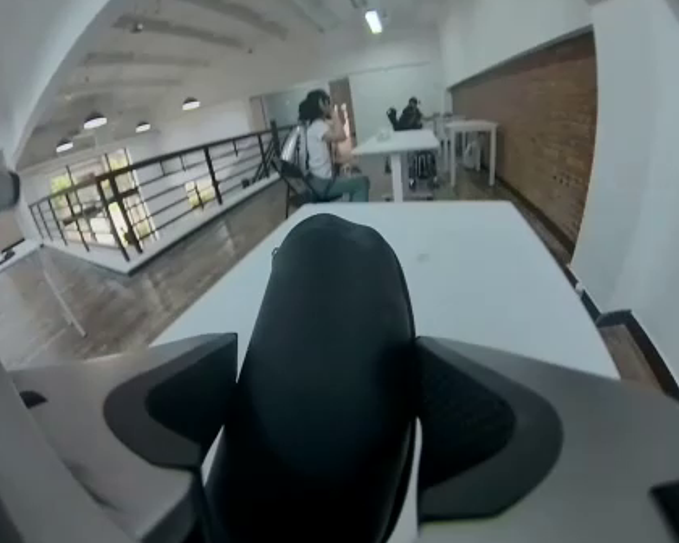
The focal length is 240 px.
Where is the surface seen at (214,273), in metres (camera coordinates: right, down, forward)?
(-0.986, 0.049, 1.821)

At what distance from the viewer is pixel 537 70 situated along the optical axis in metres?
1.113

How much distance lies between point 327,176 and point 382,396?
178.0cm

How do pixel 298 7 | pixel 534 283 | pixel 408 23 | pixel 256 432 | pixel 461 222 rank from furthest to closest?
pixel 408 23
pixel 298 7
pixel 461 222
pixel 534 283
pixel 256 432

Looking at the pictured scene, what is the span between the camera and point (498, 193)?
2106 millimetres

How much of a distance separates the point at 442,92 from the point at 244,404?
4923mm

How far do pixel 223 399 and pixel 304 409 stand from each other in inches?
1.39

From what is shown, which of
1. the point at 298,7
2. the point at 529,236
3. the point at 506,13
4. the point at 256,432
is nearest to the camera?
the point at 256,432

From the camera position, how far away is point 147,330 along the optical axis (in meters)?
1.375

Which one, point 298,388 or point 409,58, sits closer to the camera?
point 298,388

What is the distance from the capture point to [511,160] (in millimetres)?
1944

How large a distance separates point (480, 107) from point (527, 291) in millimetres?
3236

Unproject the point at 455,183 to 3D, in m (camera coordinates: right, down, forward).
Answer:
(1.301, -0.929, 2.438)

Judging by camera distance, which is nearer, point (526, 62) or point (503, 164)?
point (526, 62)

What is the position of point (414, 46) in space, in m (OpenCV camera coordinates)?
(1.396, -3.847, 3.009)

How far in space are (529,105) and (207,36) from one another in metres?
4.320

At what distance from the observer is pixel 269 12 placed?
7.239 feet

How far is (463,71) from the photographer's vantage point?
2.346 meters

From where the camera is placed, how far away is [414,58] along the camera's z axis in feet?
10.300

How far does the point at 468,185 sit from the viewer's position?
2.371m

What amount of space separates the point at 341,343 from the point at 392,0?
4.380 metres

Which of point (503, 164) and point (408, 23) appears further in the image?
point (408, 23)

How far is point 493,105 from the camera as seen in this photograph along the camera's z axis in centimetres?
199.6
